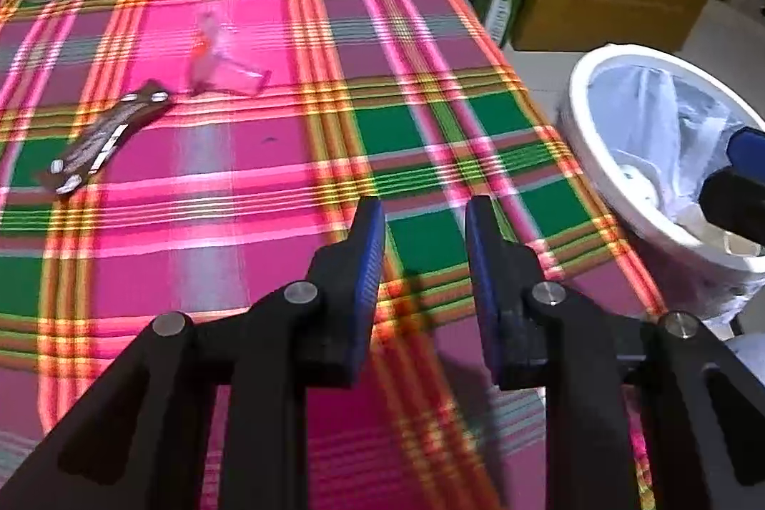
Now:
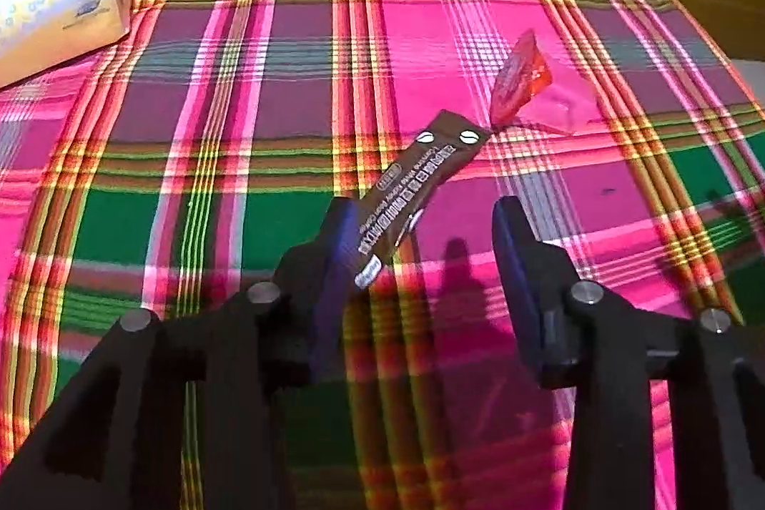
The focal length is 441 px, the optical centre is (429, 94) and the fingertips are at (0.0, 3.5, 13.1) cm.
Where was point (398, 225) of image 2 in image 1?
[95, 157]
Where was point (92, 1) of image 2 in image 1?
out of view
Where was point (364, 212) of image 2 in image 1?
[75, 148]
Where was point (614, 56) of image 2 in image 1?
[337, 34]
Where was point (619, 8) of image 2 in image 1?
out of view
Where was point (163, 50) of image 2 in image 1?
out of view
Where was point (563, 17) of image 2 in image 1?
[300, 5]
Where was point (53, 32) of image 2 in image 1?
out of view
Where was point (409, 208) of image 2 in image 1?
[104, 146]
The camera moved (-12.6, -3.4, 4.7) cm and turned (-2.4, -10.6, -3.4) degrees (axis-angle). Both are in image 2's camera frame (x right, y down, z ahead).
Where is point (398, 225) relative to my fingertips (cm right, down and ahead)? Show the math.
In image 1: (95, 157)
Lens distortion: too large to triangulate
Depth by eye: about 16.0 cm
Right of the camera = (x - centre x) * depth / focal length = (398 - 429) * 16.0 / 441 = -1.1 cm
Down from the camera = (y - centre y) * depth / focal length = (225 - 94) * 16.0 / 441 = 4.8 cm
Offset = (right, down, depth) - fingertips = (-1.1, 4.8, 16.0) - (0.0, 3.5, 13.1) = (-1.1, 1.3, 2.9) cm
Between the fingers? no
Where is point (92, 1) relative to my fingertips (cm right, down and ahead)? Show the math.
In image 1: out of view, so can't triangulate
Depth by eye: about 18.1 cm
Right of the camera: about -18.0 cm
Down from the camera: about -5.0 cm
Offset = (right, down, depth) - fingertips = (-18.0, -5.0, 18.1) - (0.0, 3.5, 13.1) = (-18.0, -8.5, 5.0) cm
Between the fingers? no
